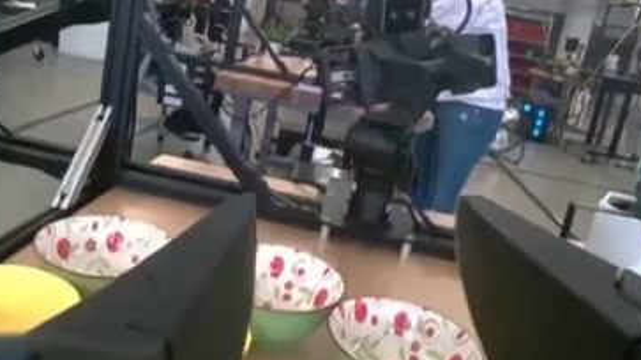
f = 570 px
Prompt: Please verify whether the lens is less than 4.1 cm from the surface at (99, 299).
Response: No.

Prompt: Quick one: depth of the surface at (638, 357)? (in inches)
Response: 2.4 in from the camera.

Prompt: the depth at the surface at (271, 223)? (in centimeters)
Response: Depth: 77.4 cm.

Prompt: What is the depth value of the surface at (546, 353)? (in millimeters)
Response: About 78 mm.

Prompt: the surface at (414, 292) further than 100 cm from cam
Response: No.

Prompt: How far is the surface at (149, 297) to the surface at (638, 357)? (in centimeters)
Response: I'd say 5.2 cm.

